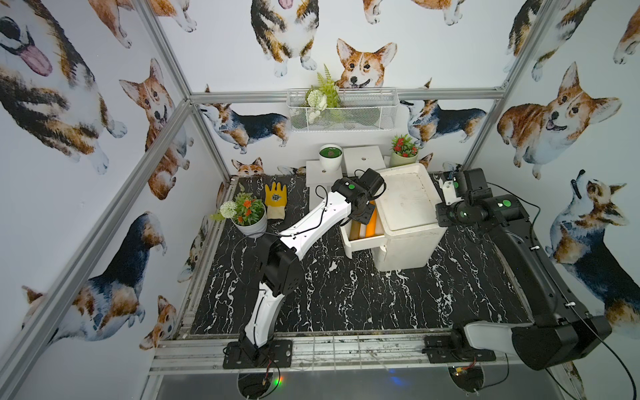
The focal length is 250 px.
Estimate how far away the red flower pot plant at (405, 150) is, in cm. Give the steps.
Real size ≈ 10.7 cm
Edge pixels: (391, 150), (419, 150)
Size in the image = 419 - 391 = 28 px
Depth = focal length · real size / size in the image = 250 · 10.7 / 28 = 95.5 cm
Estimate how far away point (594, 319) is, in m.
0.392
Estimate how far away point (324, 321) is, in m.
0.816
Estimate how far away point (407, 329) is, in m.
0.806
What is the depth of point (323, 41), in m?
0.826
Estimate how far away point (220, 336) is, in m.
0.801
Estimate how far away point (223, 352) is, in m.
0.730
